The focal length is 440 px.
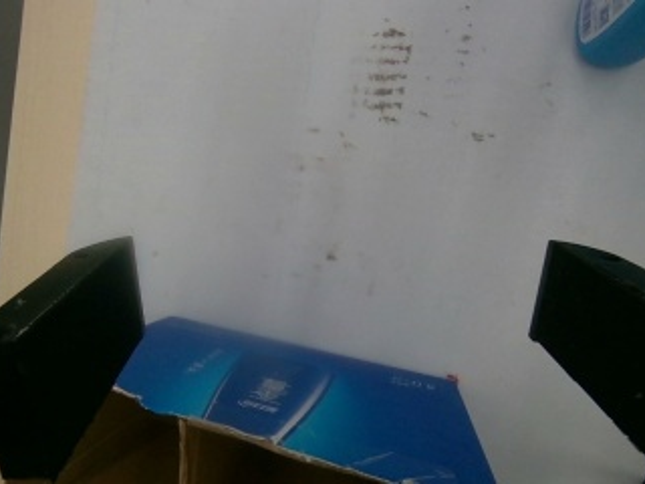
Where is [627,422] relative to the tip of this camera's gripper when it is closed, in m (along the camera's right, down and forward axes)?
(0.047, 0.021, -0.041)

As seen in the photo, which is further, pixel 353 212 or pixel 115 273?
pixel 353 212

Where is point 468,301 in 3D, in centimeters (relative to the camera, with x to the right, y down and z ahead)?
(11.2, 4.6, 34.6)

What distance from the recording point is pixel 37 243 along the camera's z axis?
1.364 feet

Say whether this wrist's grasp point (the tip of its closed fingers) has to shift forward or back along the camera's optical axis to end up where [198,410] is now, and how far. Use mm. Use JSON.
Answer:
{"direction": "forward", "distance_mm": 104}

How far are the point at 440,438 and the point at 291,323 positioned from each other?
15.7 centimetres

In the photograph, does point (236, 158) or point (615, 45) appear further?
point (236, 158)

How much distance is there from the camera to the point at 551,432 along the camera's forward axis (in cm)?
34.4

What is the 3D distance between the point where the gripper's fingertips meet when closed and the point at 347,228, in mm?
243

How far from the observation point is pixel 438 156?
0.344m

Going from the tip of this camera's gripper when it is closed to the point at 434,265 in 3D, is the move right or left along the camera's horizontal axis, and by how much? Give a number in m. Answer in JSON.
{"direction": "right", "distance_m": 0.085}

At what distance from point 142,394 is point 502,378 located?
0.869 feet

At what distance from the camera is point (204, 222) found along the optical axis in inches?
14.68

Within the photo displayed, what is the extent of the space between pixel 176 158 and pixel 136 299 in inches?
12.08

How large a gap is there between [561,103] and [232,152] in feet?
0.833

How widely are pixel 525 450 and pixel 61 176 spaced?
1.543ft

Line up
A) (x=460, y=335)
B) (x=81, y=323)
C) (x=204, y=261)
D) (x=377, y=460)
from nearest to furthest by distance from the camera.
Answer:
(x=81, y=323)
(x=377, y=460)
(x=460, y=335)
(x=204, y=261)

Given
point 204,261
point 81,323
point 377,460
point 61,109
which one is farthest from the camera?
point 61,109

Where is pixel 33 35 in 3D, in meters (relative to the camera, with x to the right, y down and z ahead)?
(-0.285, -0.204, 0.409)

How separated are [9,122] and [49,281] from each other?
140.0 cm

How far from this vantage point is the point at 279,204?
0.363 m

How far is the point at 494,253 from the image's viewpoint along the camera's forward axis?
1.122ft

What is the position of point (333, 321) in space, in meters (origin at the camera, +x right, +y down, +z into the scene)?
(0.008, 0.065, 0.361)

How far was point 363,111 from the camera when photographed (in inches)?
13.77

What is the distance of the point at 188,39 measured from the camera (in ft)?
1.204

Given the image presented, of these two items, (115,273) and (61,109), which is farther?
(61,109)

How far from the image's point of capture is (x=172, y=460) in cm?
33.0
